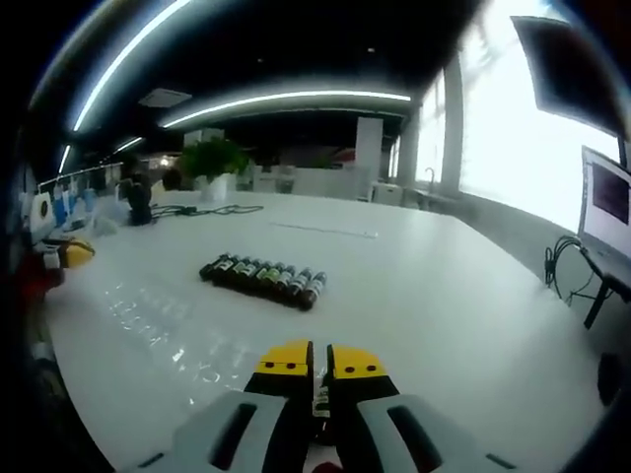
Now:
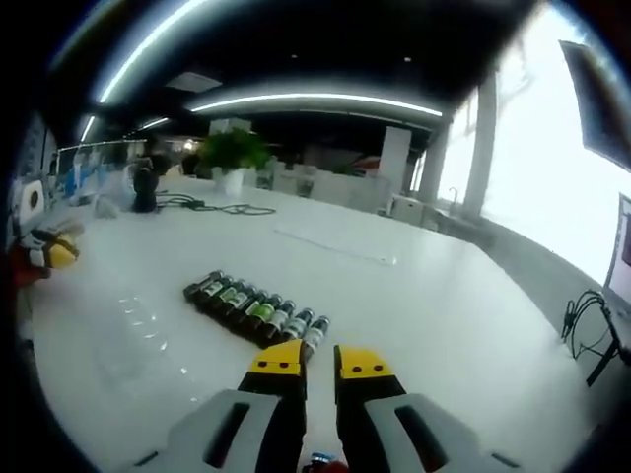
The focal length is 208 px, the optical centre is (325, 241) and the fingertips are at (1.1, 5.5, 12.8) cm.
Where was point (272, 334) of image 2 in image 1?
[281, 288]
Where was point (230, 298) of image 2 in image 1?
[241, 269]
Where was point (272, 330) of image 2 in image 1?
[281, 285]
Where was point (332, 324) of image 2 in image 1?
[329, 281]
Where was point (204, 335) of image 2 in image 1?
[223, 302]
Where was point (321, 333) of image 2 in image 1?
[321, 284]
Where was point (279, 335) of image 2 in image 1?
[287, 288]
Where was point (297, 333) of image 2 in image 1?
[301, 285]
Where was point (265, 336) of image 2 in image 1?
[276, 290]
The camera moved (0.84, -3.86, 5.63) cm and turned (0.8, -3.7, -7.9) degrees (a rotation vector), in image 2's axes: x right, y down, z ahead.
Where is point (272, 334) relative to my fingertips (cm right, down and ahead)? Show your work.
Match in image 1: (281, 288)
Lens distortion: too large to triangulate
Estimated depth ≈ 18.6 cm
Right of the camera ≈ -5.2 cm
Down from the camera ≈ 9.2 cm
Offset = (right, down, depth) - fingertips = (-5.2, 9.2, 18.6) - (1.1, 5.5, 12.8) = (-6.3, 3.7, 5.8) cm
Would closing now pinch that exact spot? no
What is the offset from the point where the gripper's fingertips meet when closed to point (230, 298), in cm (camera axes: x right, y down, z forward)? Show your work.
Match in image 1: (241, 269)
Lens distortion: too large to triangulate
Estimated depth ≈ 21.8 cm
Right of the camera ≈ -11.1 cm
Down from the camera ≈ 6.6 cm
Offset = (right, down, depth) - fingertips = (-11.1, 6.6, 21.8) - (1.1, 5.5, 12.8) = (-12.2, 1.1, 9.0) cm
Would closing now pinch that exact spot? no
